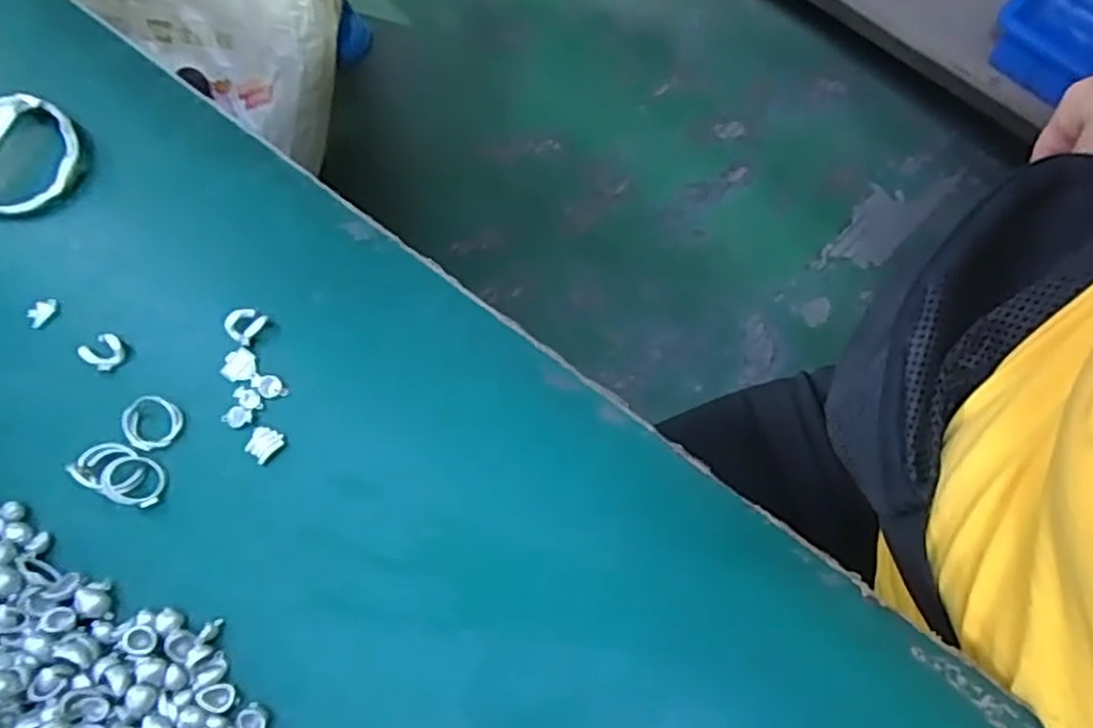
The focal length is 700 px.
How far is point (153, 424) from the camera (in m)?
0.28
